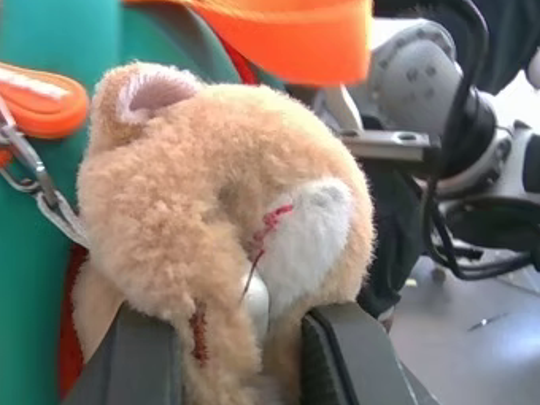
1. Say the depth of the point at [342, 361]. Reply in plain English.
Somewhere near 7.1 cm.
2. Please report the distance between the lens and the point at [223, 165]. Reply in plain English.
It's roughly 8.6 cm from the lens.
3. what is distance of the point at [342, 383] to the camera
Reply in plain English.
7.0 cm.
